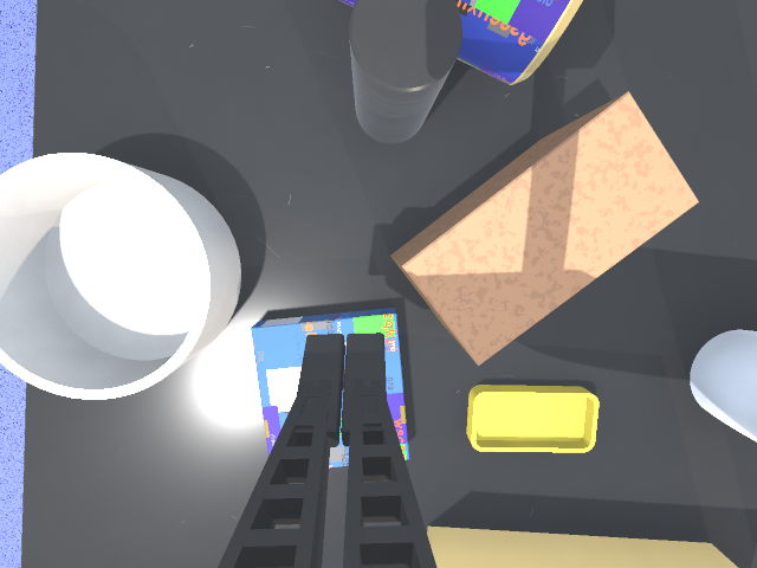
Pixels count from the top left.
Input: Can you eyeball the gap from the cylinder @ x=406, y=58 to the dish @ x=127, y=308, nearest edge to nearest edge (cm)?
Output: 9cm
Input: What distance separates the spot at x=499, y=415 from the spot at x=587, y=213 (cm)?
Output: 14cm
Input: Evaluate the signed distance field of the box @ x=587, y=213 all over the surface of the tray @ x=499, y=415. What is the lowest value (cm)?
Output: 4cm
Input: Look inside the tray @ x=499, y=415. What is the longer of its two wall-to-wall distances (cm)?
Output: 7cm
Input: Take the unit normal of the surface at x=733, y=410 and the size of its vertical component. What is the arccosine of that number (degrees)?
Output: 88 deg
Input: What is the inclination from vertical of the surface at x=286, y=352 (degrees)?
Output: 90 deg
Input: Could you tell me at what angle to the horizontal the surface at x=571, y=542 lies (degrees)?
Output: 90 deg
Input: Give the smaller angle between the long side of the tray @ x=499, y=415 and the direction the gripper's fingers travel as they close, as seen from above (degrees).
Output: 3 deg
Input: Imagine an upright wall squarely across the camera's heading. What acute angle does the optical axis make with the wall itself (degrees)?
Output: 7 deg
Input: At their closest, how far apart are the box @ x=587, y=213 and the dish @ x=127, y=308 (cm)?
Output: 8cm
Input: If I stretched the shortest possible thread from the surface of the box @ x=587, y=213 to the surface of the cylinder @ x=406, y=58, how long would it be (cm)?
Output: 4cm
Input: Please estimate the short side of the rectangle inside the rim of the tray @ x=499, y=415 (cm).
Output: 3cm
